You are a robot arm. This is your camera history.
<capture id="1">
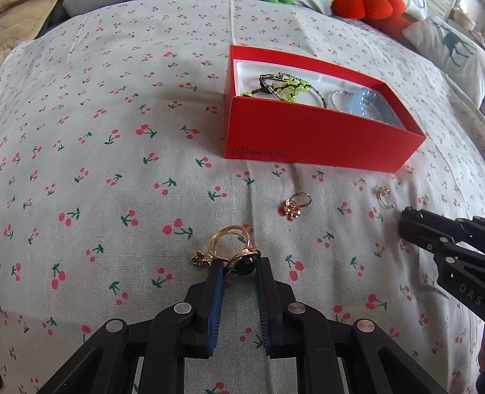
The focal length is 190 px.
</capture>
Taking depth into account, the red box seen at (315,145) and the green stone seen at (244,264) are 10.3 centimetres apart.
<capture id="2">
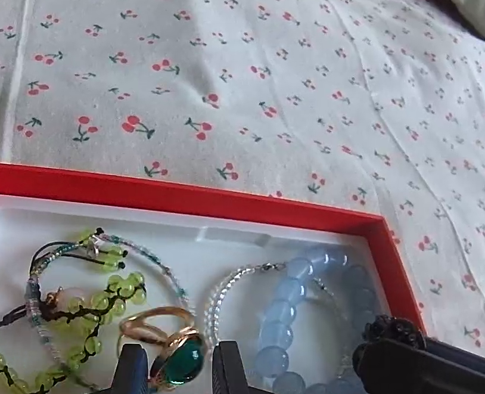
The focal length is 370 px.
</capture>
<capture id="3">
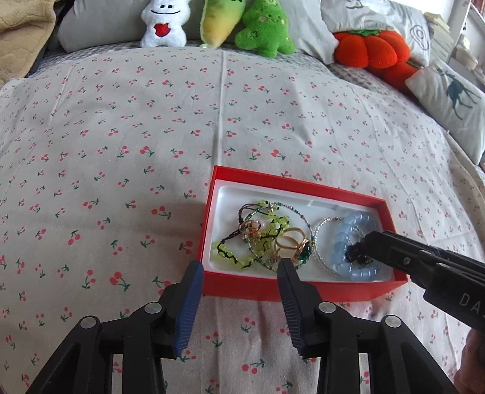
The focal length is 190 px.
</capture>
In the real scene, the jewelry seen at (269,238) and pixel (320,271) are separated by 5.1 centimetres, point to point.
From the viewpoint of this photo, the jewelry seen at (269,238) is 16.8 centimetres away.
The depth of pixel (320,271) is 16.7 centimetres.
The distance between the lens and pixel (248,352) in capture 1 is 10.2 centimetres.
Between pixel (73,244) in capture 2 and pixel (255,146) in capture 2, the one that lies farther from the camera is pixel (255,146) in capture 2.
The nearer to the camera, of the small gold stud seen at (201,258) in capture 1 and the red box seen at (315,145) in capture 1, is the small gold stud.
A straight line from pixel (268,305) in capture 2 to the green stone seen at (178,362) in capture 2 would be 5.2 centimetres long.
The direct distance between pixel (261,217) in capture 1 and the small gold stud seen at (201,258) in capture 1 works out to 4.8 centimetres.
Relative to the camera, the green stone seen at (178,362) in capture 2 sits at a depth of 12.5 centimetres.
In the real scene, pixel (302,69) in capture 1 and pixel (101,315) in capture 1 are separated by 25.7 centimetres, point to point.
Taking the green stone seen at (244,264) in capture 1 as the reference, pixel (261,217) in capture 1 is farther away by 3.1 centimetres.
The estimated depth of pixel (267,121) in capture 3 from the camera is 31.2 centimetres.
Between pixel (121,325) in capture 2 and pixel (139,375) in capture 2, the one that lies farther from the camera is pixel (121,325) in capture 2.
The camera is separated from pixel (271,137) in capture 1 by 15.3 centimetres.
